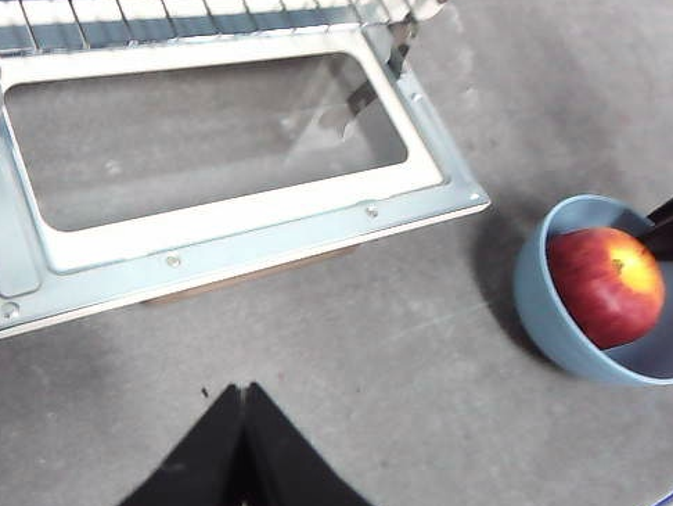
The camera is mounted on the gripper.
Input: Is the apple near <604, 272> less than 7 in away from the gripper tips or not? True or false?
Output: false
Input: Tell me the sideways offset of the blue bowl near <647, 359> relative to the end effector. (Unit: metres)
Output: Close to 0.245 m to the right.
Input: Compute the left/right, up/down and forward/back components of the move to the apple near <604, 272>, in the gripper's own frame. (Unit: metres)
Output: It's 0.210 m to the right, 0.072 m down and 0.237 m forward.
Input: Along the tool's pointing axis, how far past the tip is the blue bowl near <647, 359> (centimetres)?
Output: Estimated 23.3 cm.
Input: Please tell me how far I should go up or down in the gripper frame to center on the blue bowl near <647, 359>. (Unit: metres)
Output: Go 0.127 m down.
